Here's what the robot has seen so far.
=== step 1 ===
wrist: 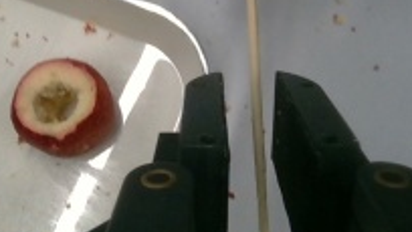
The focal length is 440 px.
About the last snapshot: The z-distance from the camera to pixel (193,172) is 7 cm.
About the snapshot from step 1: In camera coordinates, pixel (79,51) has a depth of 16 cm.
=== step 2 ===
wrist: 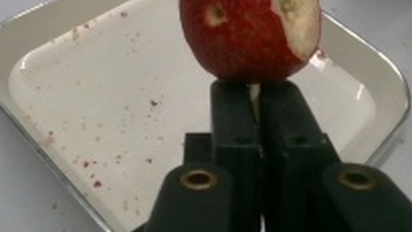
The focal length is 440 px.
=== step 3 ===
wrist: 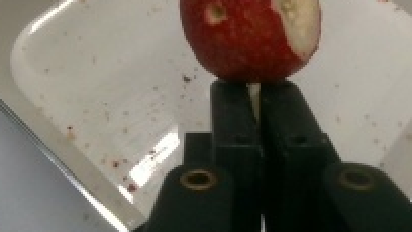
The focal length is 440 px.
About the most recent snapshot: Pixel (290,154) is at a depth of 8 cm.
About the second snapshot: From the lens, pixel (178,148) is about 18 cm away.
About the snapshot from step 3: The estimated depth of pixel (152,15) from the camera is 17 cm.
